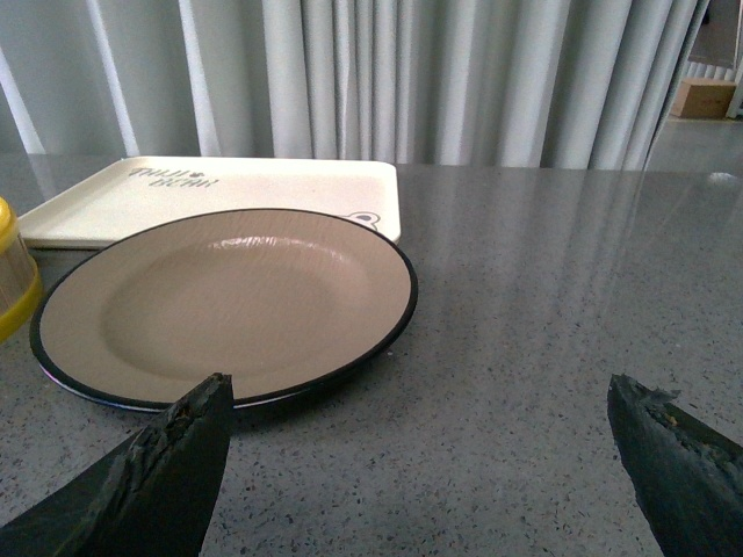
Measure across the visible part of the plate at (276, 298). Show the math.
Real span ≈ 21.4 cm
Edges: (34, 316), (416, 301)
Span in the image = √((416 - 34)² + (316 - 301)²) = 382 px
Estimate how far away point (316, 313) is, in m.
0.304
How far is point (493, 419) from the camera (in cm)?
25.9
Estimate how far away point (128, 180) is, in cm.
60.7
